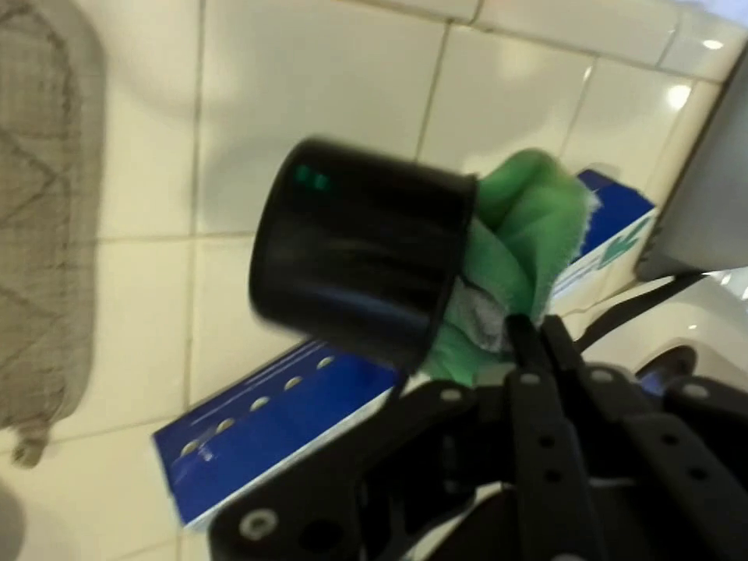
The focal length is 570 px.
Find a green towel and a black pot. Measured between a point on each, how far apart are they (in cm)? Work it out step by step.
Green towel: pixel (535, 203), depth: about 17.0 cm
Black pot: pixel (362, 232), depth: about 17.1 cm
Difference in the image plane: about 5.2 cm
Depth difference = 17.1 - 17.0 = 0.1 cm
Distance = sqrt(difference in the image plane^2 + depth difference^2) = sqrt(5.2^2 + 0.1^2) = 5.2 cm
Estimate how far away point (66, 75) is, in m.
0.203
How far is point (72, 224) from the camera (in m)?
0.230
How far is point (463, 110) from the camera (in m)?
0.311
